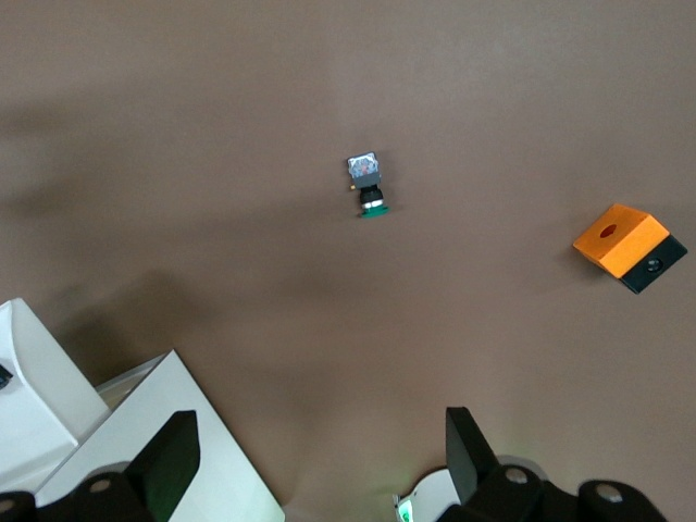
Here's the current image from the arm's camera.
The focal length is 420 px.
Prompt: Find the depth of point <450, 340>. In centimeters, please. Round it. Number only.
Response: 60

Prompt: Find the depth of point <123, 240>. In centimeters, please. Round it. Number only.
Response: 60

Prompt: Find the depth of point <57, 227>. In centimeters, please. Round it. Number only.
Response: 60

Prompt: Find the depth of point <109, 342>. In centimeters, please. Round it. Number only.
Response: 65

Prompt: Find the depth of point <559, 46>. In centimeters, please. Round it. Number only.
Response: 48

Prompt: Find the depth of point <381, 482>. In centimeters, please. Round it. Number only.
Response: 69

